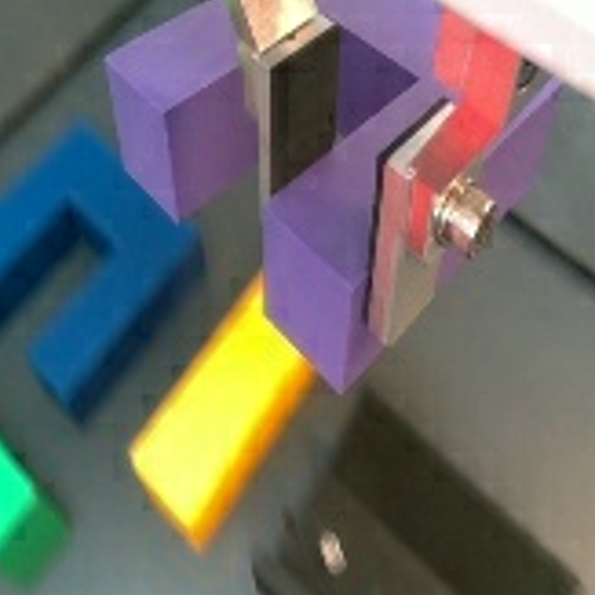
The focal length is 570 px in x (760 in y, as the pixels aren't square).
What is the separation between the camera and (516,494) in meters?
0.296

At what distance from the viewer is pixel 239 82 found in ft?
0.642

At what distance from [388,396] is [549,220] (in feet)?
0.442

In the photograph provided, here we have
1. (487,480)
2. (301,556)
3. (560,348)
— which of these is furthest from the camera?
(560,348)

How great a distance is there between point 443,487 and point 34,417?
8.51 inches

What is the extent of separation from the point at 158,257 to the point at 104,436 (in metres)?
0.078

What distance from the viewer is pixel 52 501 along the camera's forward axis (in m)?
0.289

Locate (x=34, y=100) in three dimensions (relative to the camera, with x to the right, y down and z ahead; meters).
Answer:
(-0.178, -0.100, 0.399)

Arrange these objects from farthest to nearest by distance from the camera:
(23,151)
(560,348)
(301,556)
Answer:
(23,151)
(560,348)
(301,556)

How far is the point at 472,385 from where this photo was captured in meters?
0.321

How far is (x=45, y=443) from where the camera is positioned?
0.988ft

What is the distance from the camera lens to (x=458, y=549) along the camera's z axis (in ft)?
0.867

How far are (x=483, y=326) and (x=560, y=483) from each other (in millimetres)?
79

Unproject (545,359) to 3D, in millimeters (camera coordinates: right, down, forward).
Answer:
(145, 27, 330)

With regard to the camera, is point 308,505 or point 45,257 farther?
point 45,257

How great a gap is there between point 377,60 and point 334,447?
158 mm

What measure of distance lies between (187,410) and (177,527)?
5.0 centimetres

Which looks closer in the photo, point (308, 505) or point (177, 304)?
point (308, 505)

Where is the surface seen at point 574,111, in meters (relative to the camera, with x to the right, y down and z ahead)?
(0.165, -0.082, 0.344)

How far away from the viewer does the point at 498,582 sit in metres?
0.257

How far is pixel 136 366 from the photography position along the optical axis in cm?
32.1

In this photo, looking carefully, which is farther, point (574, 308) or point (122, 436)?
point (574, 308)

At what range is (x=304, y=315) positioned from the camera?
0.158 m
